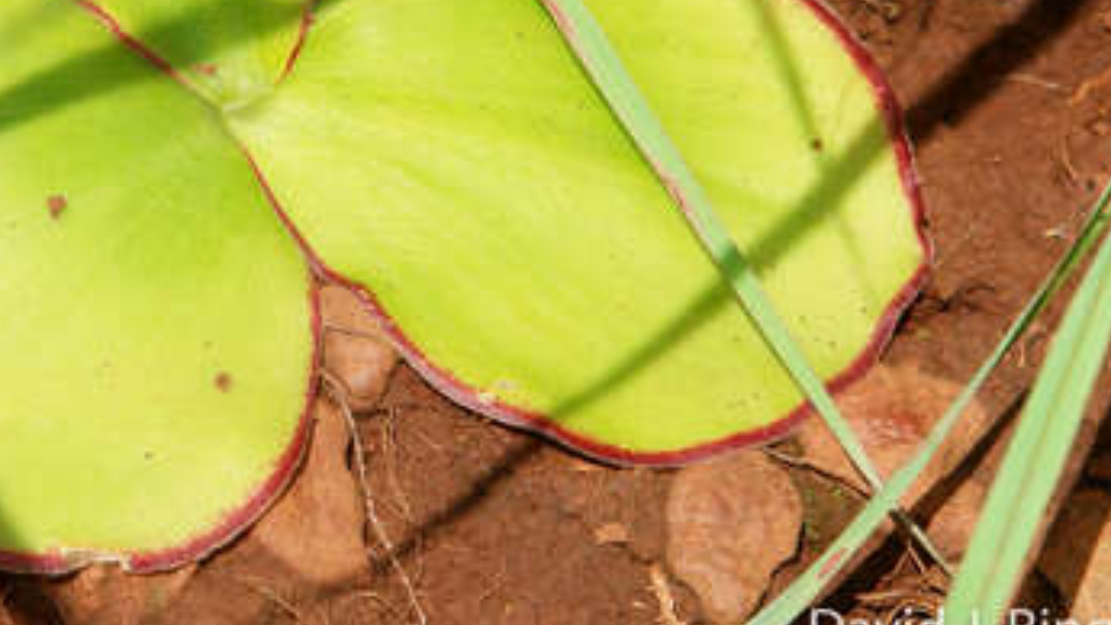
> Work out how far the broad green leaf at [565, 188] is from the camera's viewpoint. Answer in a sentence.
From the lens, the broad green leaf at [565, 188] is about 0.232 metres away.
> Which is closer to the camera if you compare the point at [1038, 462] and the point at [848, 262]? Answer in a sentence.
Between the point at [848, 262] and the point at [1038, 462], the nearer to the camera turns out to be the point at [1038, 462].
> How far is the broad green leaf at [565, 188] to the point at [1038, 240]? Answer in a sentence.
The Euclidean distance from the broad green leaf at [565, 188] to the point at [1038, 240] measures 0.058 metres.
> Is the point at [272, 372] less than 0.5 metres from the camera? (yes/no)
Yes.
> Less than 0.1 metres between the lens and the point at [1038, 240]? (yes/no)
No.
